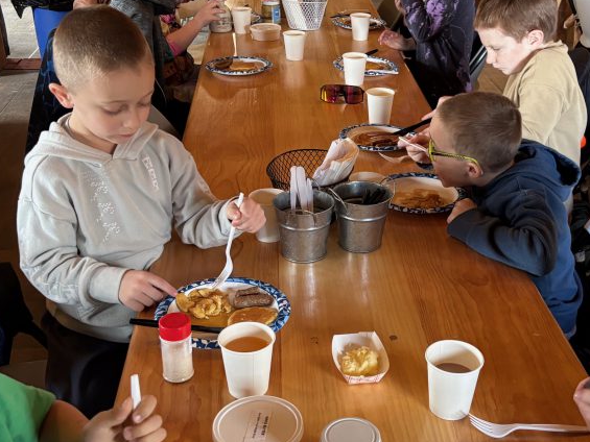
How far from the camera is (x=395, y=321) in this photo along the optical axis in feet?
4.63

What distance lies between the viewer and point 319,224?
1565 millimetres

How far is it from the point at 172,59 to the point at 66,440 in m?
2.60

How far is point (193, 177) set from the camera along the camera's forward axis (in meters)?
1.82

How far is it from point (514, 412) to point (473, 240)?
518 mm

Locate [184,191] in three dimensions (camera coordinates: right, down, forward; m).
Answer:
(-0.26, -0.07, 1.80)

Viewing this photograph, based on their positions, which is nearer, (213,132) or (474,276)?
(474,276)

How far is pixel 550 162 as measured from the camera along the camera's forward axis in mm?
1745

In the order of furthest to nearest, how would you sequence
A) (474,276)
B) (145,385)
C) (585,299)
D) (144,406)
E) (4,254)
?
1. (4,254)
2. (585,299)
3. (474,276)
4. (145,385)
5. (144,406)

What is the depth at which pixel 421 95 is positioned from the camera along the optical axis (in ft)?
8.96

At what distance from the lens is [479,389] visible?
1.22m

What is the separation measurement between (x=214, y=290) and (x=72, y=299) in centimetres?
37

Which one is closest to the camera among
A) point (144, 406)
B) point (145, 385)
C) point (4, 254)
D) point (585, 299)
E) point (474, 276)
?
point (144, 406)

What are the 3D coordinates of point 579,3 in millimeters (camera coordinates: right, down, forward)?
(1525, -1170, 3814)

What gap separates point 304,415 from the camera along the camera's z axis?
1.18m

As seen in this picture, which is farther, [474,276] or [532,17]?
[532,17]

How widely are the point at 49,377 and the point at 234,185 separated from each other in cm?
67

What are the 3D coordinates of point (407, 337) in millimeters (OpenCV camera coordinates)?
(214, 221, 1366)

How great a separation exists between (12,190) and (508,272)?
10.1 ft

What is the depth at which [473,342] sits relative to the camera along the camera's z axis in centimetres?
135

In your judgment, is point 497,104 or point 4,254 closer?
point 497,104

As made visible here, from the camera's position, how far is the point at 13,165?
14.0ft

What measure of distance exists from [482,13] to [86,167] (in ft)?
4.83
